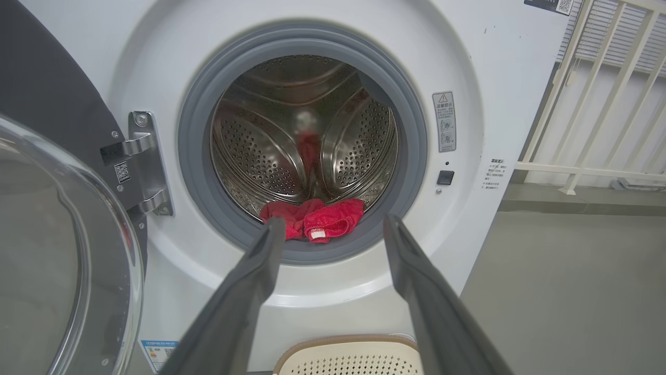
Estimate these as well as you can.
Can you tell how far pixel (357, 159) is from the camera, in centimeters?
72.1 centimeters
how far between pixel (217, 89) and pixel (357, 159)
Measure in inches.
18.6 inches
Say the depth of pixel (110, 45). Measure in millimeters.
249 millimeters
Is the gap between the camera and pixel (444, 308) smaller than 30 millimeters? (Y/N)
N
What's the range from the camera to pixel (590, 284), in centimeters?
90.6 centimeters
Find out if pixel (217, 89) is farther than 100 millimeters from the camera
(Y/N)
Y
